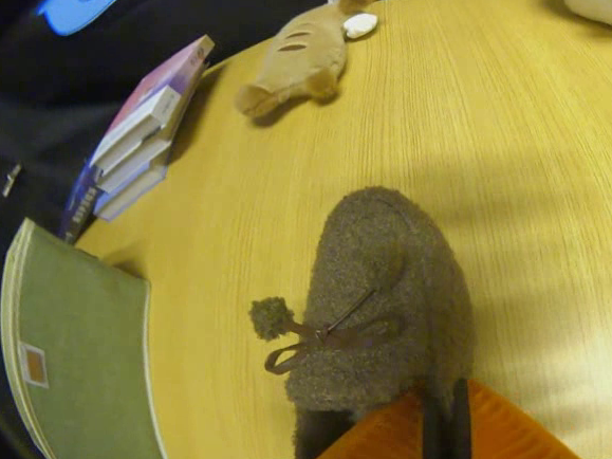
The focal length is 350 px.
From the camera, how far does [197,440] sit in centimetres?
26.5

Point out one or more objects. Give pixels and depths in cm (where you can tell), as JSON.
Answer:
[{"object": "small pompom", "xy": [271, 317]}, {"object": "shoe", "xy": [385, 306]}, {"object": "tan plush fish", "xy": [299, 56], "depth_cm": 33.0}, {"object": "green book", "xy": [82, 362]}]

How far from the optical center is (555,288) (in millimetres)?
159

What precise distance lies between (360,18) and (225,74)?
301 mm

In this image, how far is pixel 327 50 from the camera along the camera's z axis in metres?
0.334

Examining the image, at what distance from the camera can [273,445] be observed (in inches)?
8.53

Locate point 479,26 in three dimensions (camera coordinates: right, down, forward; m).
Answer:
(0.167, -0.278, 0.305)

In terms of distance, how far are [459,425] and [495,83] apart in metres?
0.303

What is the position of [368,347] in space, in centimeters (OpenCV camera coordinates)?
(2.4, 5.8, 14.0)

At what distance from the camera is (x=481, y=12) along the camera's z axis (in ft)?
1.051

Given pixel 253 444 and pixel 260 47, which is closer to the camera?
pixel 253 444

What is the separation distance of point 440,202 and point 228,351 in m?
0.216

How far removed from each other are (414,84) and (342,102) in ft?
0.246

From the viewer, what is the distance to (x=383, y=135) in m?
0.283

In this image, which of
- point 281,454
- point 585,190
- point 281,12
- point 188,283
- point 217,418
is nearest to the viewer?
point 585,190

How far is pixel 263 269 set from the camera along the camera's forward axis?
284 millimetres

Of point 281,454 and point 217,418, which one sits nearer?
point 281,454

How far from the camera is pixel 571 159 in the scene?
0.185 m
